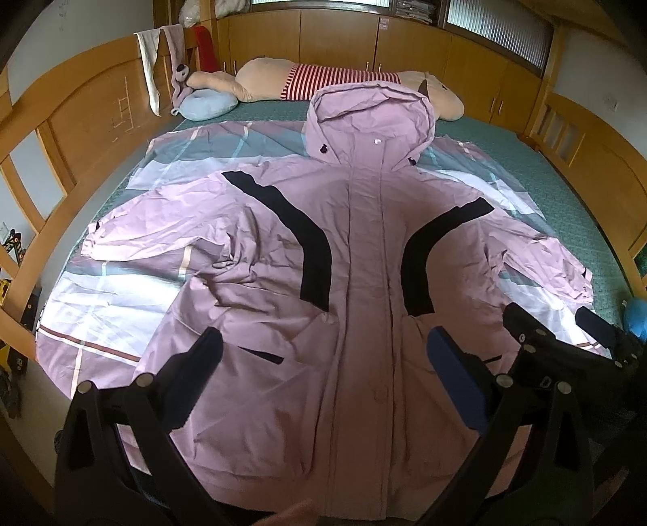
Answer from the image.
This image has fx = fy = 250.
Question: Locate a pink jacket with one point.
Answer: [364, 283]

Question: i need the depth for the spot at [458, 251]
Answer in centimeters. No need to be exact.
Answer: 39 cm.

